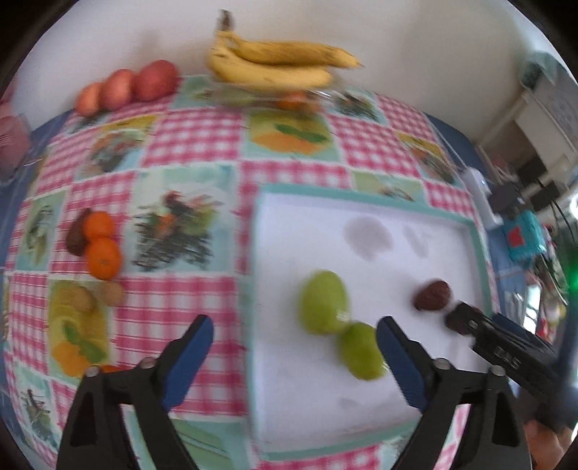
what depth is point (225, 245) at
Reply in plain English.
It's 0.191 meters away.
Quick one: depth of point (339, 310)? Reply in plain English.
0.152 meters or so.
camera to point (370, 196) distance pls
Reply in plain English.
Somewhere near 0.204 meters.
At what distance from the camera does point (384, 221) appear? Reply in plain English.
About 0.227 meters.
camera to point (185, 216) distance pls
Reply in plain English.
It's roughly 0.192 meters from the lens.
